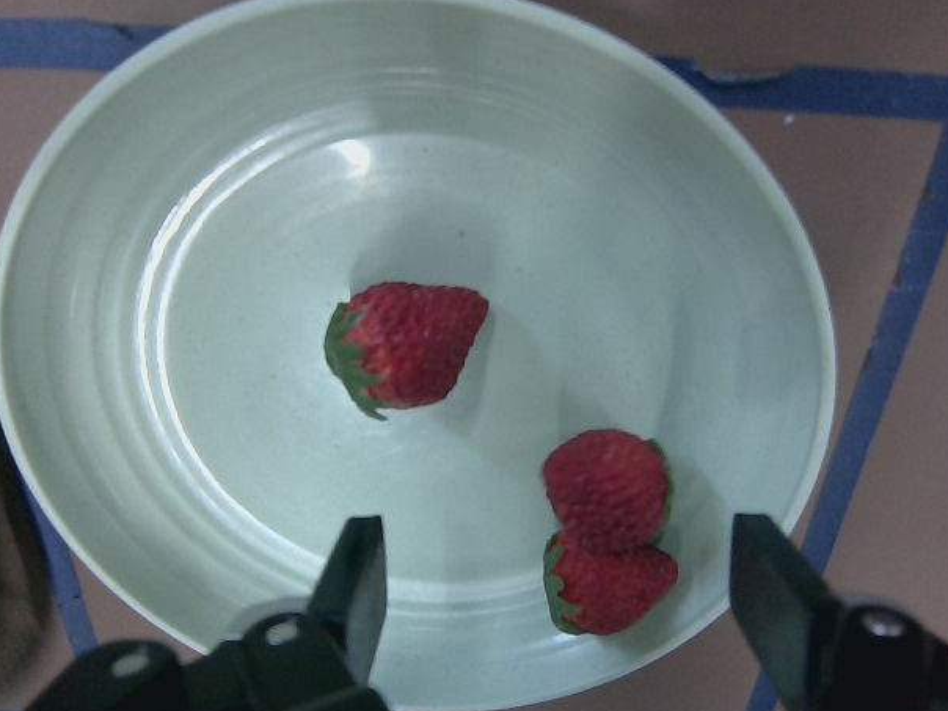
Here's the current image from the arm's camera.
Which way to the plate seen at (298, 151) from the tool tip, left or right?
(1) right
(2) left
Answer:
2
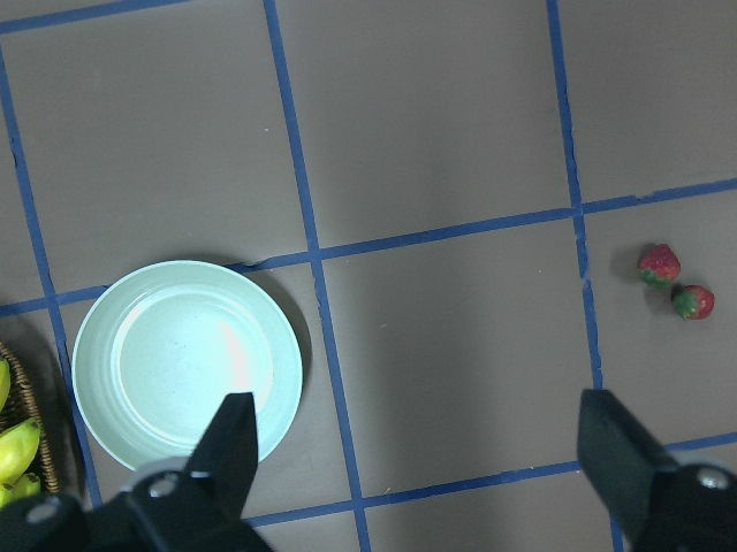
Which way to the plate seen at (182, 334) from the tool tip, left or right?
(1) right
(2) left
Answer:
2
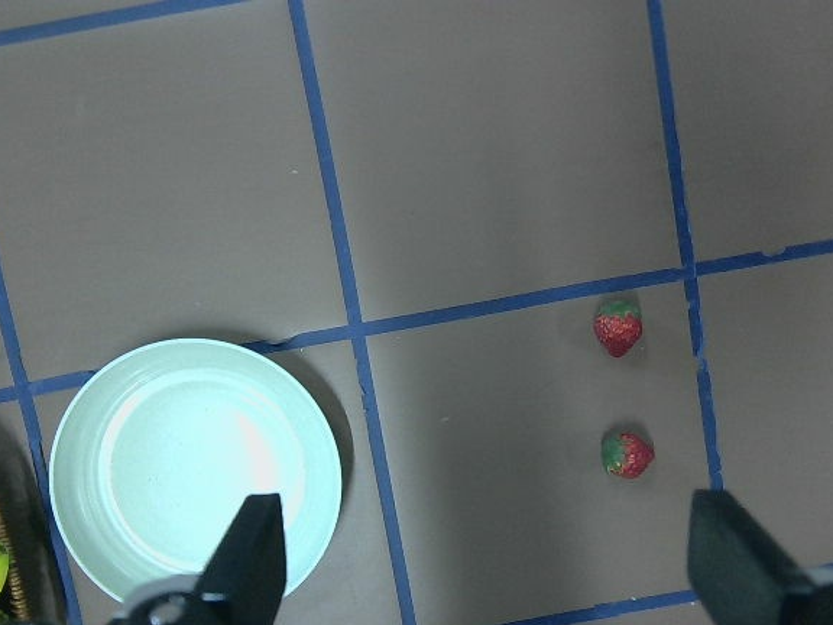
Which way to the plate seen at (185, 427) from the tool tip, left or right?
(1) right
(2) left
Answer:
2
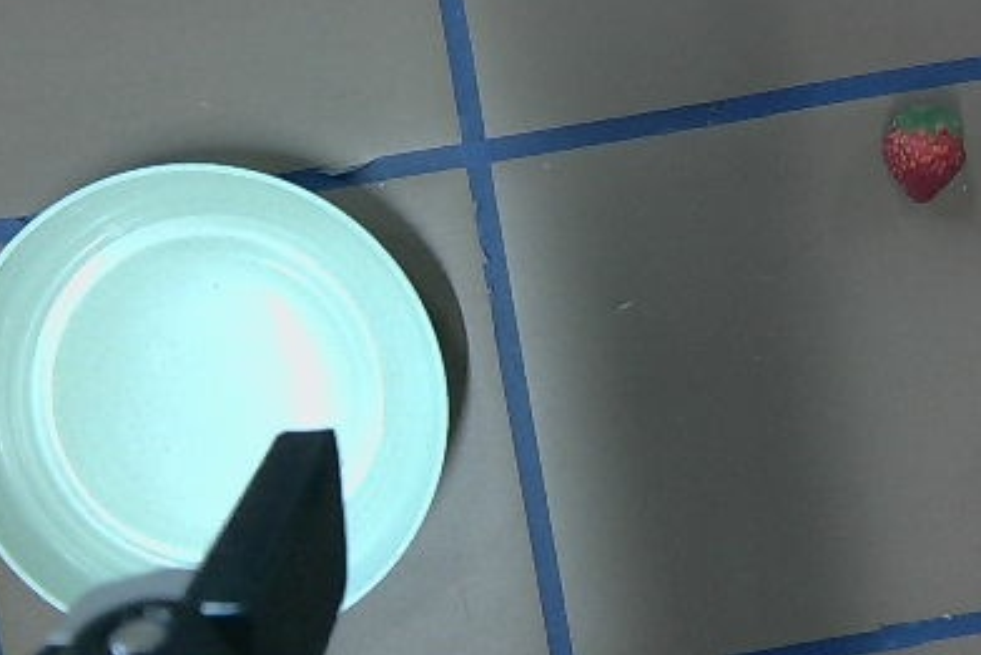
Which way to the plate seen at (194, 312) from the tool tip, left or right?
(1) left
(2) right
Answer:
1
